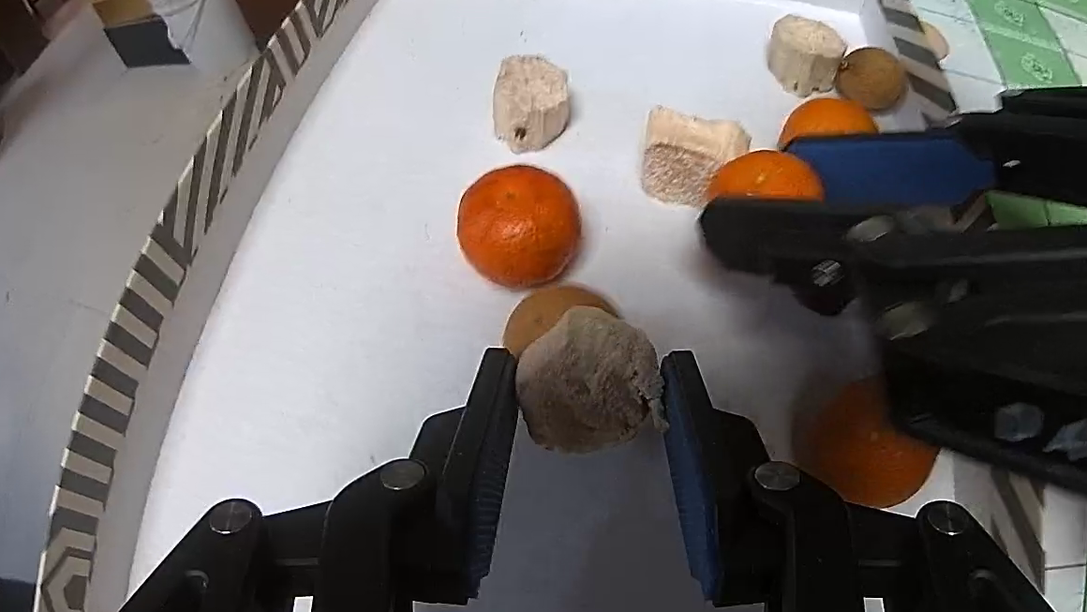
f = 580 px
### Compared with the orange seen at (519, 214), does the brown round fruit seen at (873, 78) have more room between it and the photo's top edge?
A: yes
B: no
B

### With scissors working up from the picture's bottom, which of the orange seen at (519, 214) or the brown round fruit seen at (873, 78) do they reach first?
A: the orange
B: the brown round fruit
A

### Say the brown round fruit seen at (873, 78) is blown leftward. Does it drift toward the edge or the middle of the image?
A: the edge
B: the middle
B

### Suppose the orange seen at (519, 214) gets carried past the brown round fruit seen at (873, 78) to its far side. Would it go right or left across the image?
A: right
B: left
A

